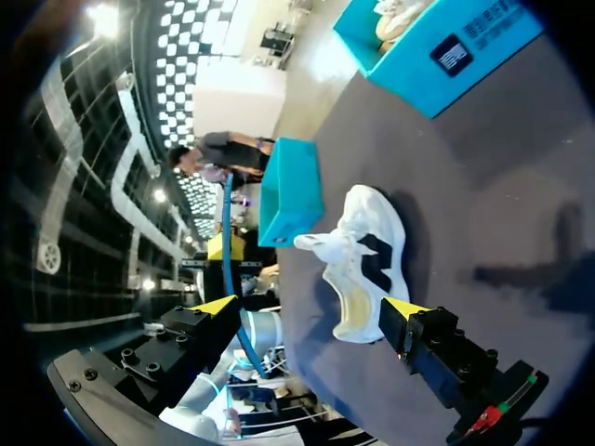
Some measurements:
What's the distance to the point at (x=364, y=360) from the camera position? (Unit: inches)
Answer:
14.0 inches
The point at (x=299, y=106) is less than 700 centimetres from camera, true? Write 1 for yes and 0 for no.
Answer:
1
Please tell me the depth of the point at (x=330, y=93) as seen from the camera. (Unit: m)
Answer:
2.297 metres
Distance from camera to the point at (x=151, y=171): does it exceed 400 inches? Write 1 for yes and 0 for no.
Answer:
0
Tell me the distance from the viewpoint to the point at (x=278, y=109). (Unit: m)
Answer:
4.886 metres
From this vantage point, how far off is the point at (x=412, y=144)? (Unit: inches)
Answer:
11.3 inches
